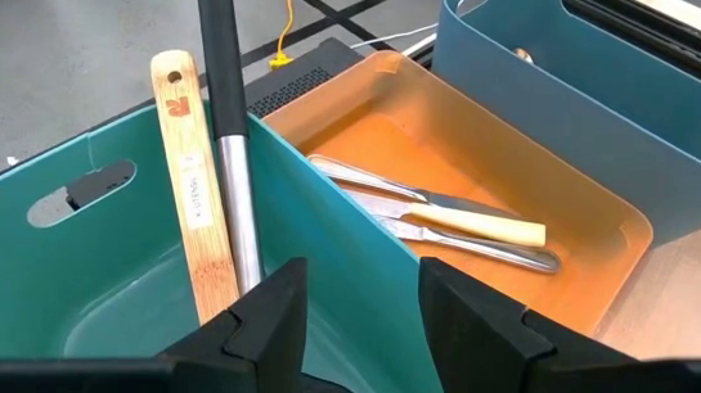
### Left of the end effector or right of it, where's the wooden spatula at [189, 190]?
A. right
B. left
B. left

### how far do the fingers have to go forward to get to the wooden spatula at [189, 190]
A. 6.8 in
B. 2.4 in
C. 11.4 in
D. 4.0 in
D. 4.0 in

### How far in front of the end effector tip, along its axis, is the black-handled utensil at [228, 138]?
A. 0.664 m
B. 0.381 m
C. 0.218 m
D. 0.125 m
D. 0.125 m

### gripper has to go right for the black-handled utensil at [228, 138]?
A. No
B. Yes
A. No

